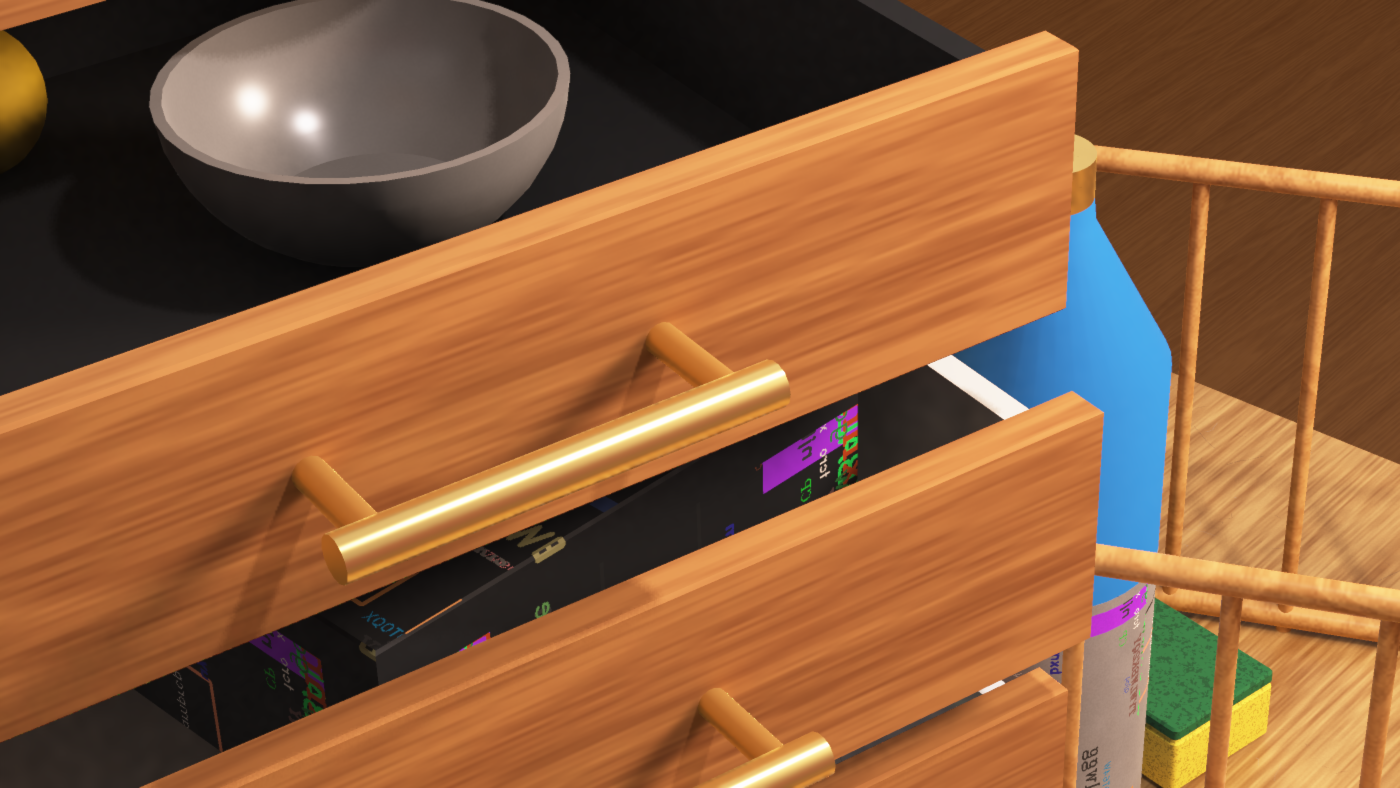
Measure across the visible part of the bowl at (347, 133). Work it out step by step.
True size ~ 9.9 cm
Opposite edges: (158, 133), (558, 133)
Size in pixels = 558 - 158 = 400 px
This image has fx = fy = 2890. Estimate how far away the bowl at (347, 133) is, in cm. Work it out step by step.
Depth = focal length * true size / size in pixels = 2890 * 9.9 / 400 = 71.5 cm
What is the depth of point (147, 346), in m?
0.57
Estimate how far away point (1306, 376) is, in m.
1.16
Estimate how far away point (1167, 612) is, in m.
1.19
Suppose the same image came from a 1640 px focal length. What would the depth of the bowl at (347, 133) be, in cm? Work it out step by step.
Depth = focal length * true size / size in pixels = 1640 * 9.9 / 400 = 40.6 cm
